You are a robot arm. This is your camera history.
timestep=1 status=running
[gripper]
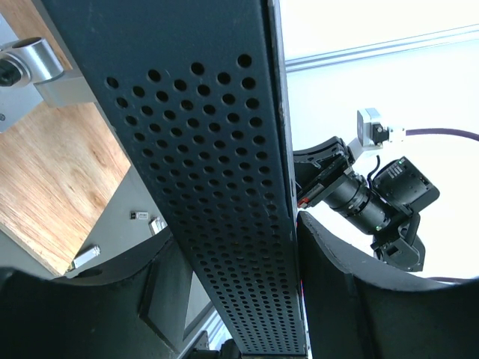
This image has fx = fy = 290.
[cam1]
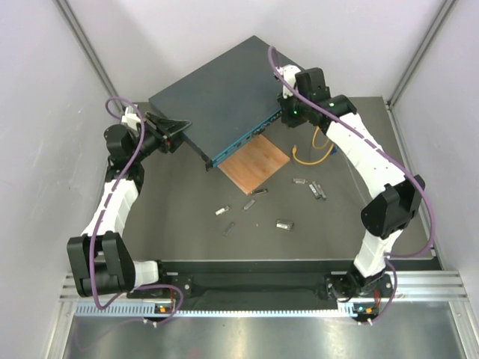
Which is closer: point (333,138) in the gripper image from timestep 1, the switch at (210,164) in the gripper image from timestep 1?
The switch at (210,164) in the gripper image from timestep 1 is closer to the camera.
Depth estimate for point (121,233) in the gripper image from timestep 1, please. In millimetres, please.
It's about 495 mm away.
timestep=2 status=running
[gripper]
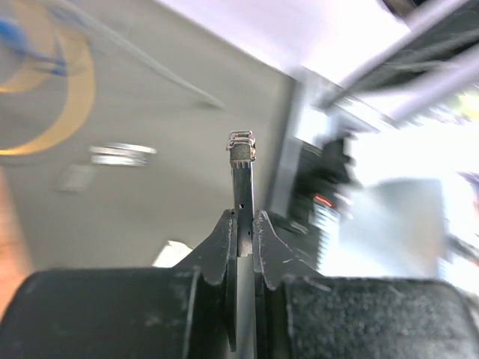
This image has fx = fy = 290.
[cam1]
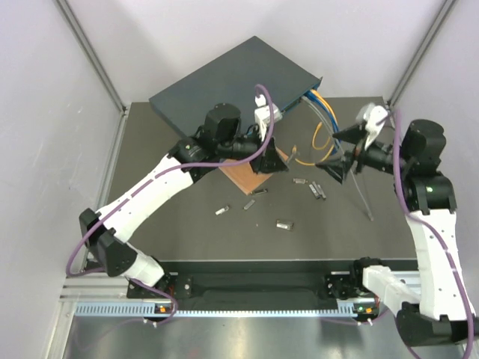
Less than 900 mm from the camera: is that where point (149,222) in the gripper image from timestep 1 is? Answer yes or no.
Yes.
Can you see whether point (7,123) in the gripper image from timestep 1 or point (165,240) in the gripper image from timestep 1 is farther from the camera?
Looks like point (7,123) in the gripper image from timestep 1.
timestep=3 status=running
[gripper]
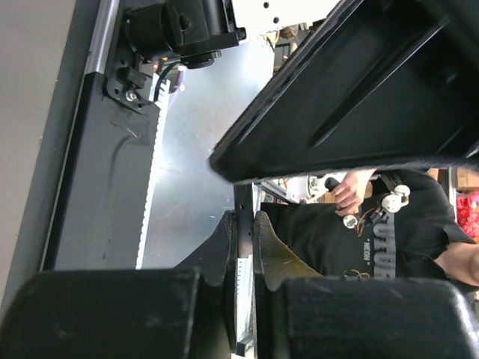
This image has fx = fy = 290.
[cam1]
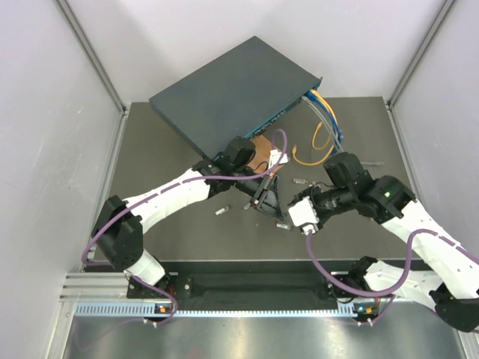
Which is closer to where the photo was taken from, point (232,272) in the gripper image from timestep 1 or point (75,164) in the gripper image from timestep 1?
The nearer one is point (232,272) in the gripper image from timestep 1.
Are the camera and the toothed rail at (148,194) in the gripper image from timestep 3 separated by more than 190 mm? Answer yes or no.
Yes.
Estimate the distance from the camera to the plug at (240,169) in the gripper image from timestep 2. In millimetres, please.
It's 121 mm away.
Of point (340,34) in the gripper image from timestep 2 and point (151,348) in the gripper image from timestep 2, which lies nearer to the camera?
I'd say point (151,348) in the gripper image from timestep 2.
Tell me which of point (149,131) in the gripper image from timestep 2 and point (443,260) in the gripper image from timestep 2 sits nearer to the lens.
I'd say point (149,131) in the gripper image from timestep 2.
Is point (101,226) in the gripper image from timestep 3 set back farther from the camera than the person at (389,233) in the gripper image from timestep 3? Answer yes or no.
No.
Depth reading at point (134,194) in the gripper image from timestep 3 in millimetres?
394 mm from the camera.
